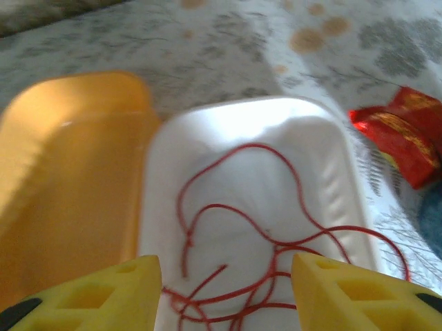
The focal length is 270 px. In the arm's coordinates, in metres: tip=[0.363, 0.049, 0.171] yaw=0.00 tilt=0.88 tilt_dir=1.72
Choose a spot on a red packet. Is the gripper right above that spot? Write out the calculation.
Red packet: pixel (400, 134)
Going straight down, the gripper lands at: (257, 278)
Offset right in the image ~ 0.133 m
Offset up in the image ~ 0.111 m
Image right, in the arm's axes = (cos(yaw), sin(yaw)) = (cos(0.00), sin(0.00)) = (1.000, 0.000)
Image up, in the arm's axes = (-sin(yaw), cos(yaw)) = (0.000, 1.000)
Move = offset right * image right + offset up * image up = 0.133 * (1.000, 0.000) + 0.111 * (0.000, 1.000) = (0.133, 0.111) m
Goal = tip + move = (0.363, 0.049) + (0.133, 0.111) = (0.496, 0.160) m
Distance to move = sqrt(0.133**2 + 0.111**2) = 0.173 m
Lined up (within 0.02 m)? 0.173 >= 0.02, so no
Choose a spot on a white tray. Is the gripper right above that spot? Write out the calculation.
White tray: pixel (235, 113)
Going straight down, the gripper lands at: (257, 278)
Offset right in the image ~ -0.008 m
Offset up in the image ~ 0.135 m
Image right, in the arm's axes = (cos(yaw), sin(yaw)) = (cos(0.00), sin(0.00)) = (1.000, 0.000)
Image up, in the arm's axes = (-sin(yaw), cos(yaw)) = (0.000, 1.000)
Move = offset right * image right + offset up * image up = -0.008 * (1.000, 0.000) + 0.135 * (0.000, 1.000) = (-0.008, 0.135) m
Goal = tip + move = (0.363, 0.049) + (-0.008, 0.135) = (0.355, 0.184) m
Distance to move = sqrt((-0.008)**2 + 0.135**2) = 0.135 m
Lined up (within 0.02 m)? 0.135 >= 0.02, so no
